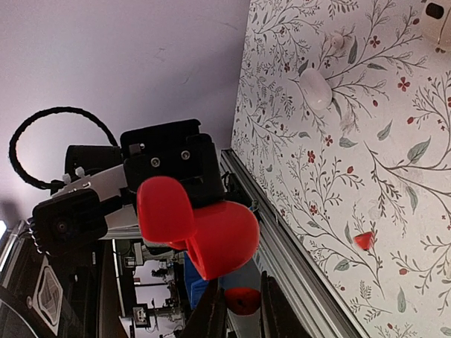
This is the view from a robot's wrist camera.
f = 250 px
> The charging case seen at <443, 30>: left or right of the hand?
right
> how far ahead along the gripper direction is the charging case seen at <443, 30>
Use mm. Digits only.
101
> Up-down offset from the TCP line to the charging case seen at <443, 30>, per the wrist camera? Use mm.
up: 119
